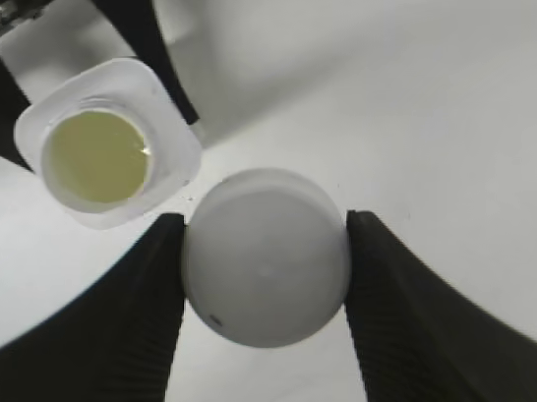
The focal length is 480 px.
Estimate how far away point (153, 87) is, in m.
0.19
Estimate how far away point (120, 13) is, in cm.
18.6
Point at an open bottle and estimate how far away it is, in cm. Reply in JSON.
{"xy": [106, 155], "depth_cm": 16.0}
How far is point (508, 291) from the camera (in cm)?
30.5
